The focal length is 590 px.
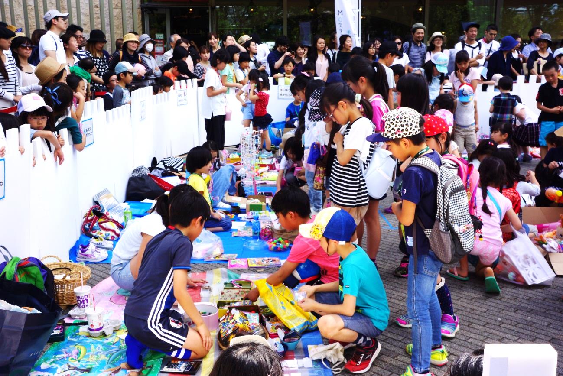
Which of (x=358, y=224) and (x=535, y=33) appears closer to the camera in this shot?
(x=358, y=224)

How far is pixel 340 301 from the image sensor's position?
4.02 m

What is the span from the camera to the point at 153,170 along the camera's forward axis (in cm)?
828

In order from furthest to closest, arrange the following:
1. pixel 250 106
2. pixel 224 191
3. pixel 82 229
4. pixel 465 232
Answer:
pixel 250 106, pixel 224 191, pixel 82 229, pixel 465 232

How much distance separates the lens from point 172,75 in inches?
411

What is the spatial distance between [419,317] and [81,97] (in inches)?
169

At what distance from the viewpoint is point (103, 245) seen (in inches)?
232

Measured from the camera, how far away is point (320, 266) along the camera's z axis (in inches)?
169

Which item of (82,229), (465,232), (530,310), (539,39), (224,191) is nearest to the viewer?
(465,232)

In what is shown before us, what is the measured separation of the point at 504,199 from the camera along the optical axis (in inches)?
204

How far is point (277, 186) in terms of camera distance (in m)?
7.30

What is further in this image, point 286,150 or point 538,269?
point 286,150

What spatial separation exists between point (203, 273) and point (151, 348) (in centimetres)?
154

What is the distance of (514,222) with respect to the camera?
5.21 metres

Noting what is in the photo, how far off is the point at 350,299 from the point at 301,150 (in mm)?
3576

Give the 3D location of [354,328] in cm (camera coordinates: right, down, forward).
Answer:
(46, 89, 371)

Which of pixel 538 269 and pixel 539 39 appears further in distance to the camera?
pixel 539 39

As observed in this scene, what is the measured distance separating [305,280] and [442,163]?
1437 mm

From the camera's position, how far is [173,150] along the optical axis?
9.86 m

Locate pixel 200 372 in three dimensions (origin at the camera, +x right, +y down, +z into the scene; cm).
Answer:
(-51, 116, 371)

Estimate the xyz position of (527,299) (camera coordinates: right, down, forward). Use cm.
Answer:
(201, 91, 480)

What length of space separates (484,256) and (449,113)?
1.24 meters

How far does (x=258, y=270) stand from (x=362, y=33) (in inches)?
501
